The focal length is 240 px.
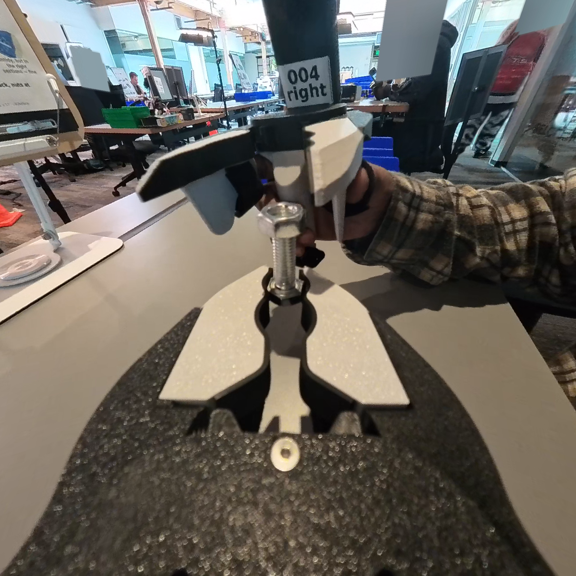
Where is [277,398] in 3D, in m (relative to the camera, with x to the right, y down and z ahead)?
(-0.009, 0.094, 0.206)

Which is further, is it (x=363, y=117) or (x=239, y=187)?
(x=239, y=187)

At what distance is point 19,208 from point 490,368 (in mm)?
4006

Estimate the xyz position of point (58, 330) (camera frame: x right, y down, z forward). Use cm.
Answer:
(-25.8, 4.8, 27.2)

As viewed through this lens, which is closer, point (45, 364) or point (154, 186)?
point (154, 186)

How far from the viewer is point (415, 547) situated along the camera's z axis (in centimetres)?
3.9

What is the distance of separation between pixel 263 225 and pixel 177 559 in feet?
0.278

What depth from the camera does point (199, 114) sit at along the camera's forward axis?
258.6 centimetres

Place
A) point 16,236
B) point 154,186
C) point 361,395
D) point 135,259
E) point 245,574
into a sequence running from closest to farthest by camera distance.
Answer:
point 245,574 < point 361,395 < point 154,186 < point 135,259 < point 16,236

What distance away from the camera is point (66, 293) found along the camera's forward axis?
0.322 metres

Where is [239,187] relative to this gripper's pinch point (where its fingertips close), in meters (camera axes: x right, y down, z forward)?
(-0.035, -0.064, 0.034)

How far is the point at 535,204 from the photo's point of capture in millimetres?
245

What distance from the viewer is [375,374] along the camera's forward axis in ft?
0.232

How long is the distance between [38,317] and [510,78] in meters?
4.640

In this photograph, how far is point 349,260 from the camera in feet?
1.180

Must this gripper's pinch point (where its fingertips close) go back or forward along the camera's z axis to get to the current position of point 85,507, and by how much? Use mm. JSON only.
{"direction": "back", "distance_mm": 99}

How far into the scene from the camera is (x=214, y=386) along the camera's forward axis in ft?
0.217

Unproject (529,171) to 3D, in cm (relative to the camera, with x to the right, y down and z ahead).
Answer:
(290.7, -140.7, 291.1)

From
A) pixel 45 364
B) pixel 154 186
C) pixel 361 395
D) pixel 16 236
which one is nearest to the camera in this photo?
pixel 361 395

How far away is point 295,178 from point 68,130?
0.393 metres

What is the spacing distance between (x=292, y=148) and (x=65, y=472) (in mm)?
193

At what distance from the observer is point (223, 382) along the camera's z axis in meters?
0.067

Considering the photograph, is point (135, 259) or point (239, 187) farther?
point (135, 259)

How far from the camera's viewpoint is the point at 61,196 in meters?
2.845

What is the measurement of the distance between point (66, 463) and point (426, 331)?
1.073 ft

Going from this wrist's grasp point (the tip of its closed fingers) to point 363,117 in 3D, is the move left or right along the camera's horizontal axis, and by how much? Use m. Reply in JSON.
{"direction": "right", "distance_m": 0.044}

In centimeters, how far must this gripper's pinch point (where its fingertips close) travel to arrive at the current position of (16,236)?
309.8
